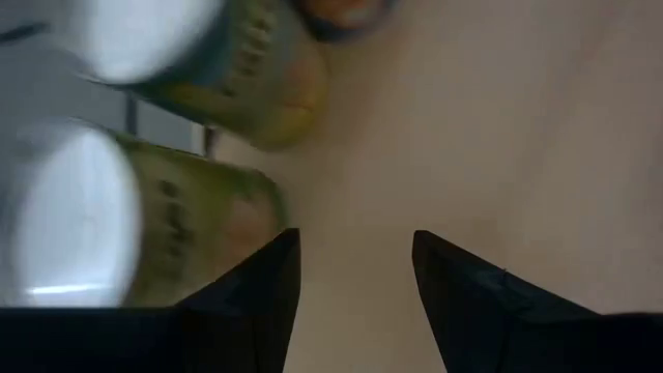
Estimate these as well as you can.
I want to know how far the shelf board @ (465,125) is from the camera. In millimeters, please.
152
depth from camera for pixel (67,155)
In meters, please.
0.093
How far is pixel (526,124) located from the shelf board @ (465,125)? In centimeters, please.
2.5
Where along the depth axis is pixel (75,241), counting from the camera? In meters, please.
0.091
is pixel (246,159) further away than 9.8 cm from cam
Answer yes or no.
yes
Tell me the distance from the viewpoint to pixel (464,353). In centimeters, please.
7.6
